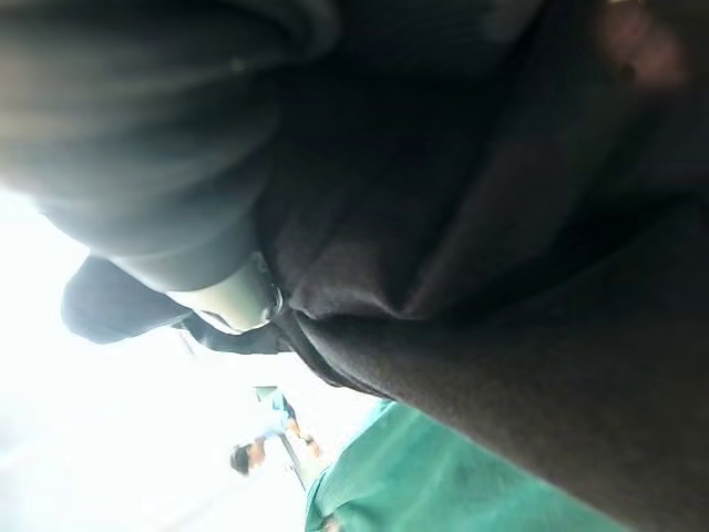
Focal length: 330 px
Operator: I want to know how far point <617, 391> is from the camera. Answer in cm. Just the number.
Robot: 5.2
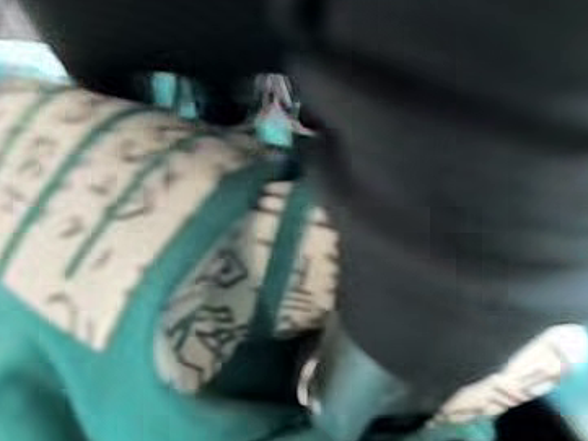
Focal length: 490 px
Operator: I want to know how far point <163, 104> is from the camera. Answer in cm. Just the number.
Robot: 11.2
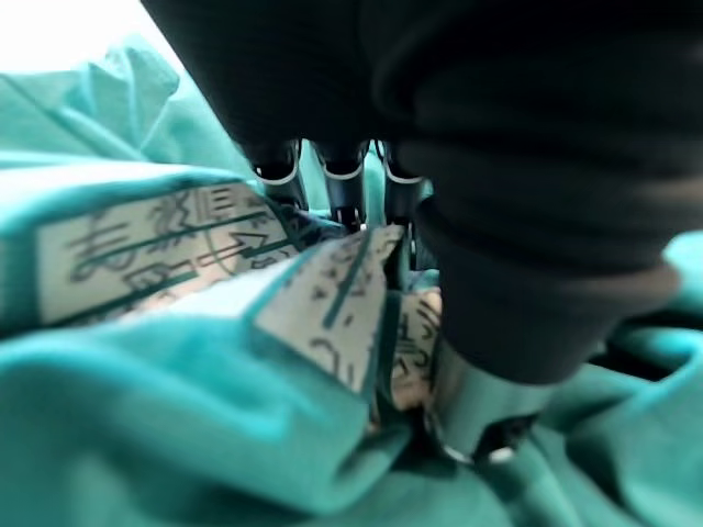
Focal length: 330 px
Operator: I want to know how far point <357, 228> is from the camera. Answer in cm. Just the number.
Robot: 13.6
